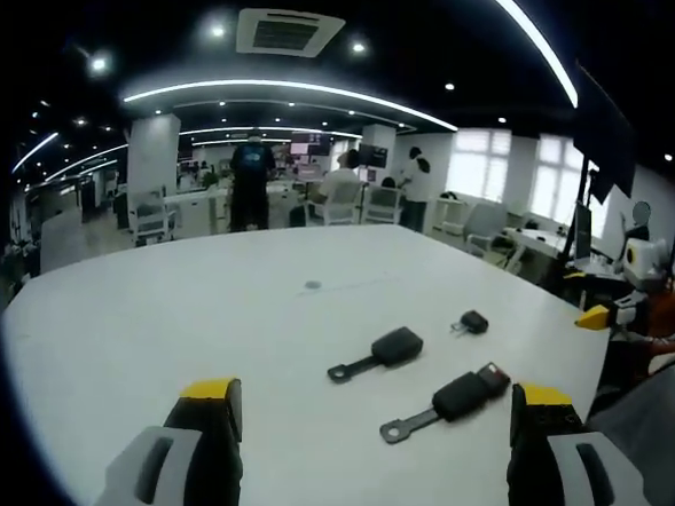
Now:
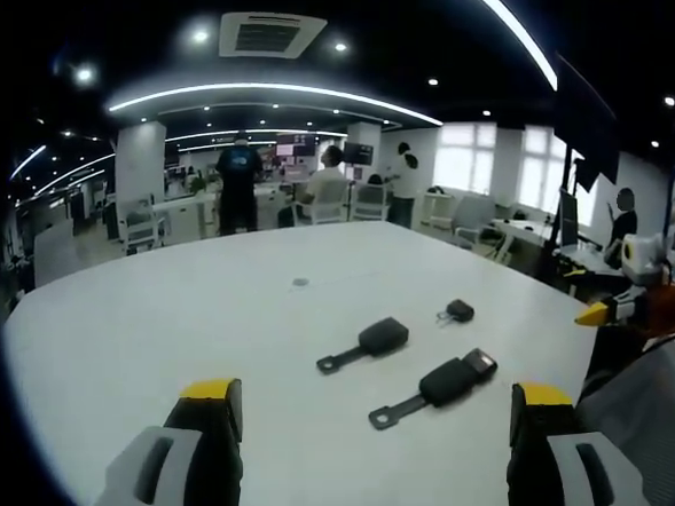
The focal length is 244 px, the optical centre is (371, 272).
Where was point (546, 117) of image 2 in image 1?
[561, 126]
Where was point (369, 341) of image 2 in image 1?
[382, 351]
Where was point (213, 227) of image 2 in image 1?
[224, 222]
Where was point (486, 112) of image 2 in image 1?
[501, 119]
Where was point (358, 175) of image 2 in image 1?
[371, 177]
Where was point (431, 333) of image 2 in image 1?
[445, 345]
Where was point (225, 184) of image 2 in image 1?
[237, 180]
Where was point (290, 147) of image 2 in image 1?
[304, 146]
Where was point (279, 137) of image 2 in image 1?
[293, 136]
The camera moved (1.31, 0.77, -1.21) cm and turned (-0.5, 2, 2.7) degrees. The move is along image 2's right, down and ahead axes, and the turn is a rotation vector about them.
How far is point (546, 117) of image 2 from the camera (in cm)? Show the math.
Same point in image 1: (561, 126)
Lens distortion: too large to triangulate
Depth ≈ 275.1 cm
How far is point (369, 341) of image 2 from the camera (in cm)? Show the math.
Same point in image 1: (382, 351)
Lens distortion: small
Corrected for the turn = (382, 351) rotated by (0.5, -2, -2.7) degrees = (377, 348)
Shift in x = 377 − 369 = 8 px, too small to triangulate
Depth ≈ 36.7 cm
